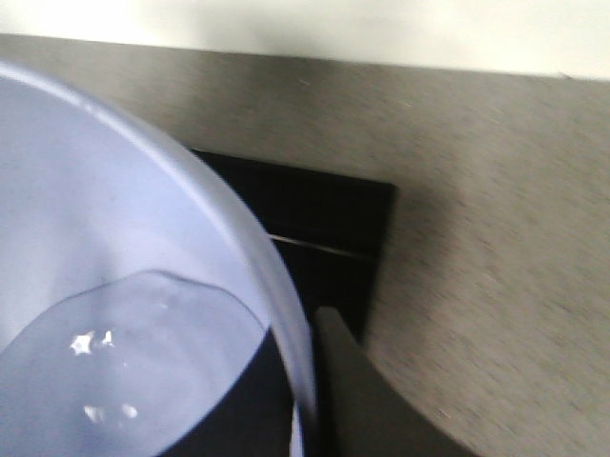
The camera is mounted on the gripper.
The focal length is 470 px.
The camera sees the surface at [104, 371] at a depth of 15.0 cm.
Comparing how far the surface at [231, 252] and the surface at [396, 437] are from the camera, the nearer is the surface at [396, 437].
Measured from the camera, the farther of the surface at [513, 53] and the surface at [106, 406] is the surface at [513, 53].
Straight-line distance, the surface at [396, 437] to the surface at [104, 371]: 11.7 cm.
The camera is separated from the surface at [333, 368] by 8.6 cm.
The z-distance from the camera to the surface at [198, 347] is 14.6 cm.
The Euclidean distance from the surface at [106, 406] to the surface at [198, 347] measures 3.6 cm.
